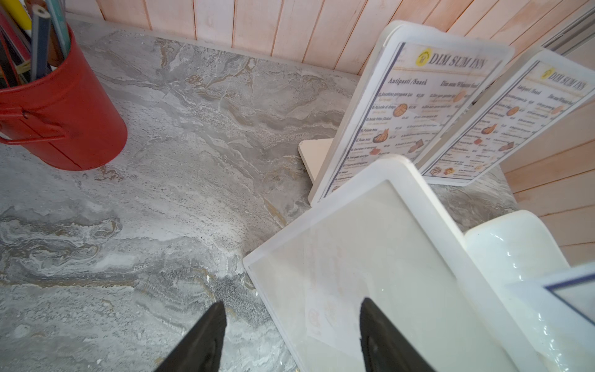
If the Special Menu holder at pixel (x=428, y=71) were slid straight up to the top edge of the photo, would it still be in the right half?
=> Yes
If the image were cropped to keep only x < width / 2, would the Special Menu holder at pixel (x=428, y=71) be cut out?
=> Yes
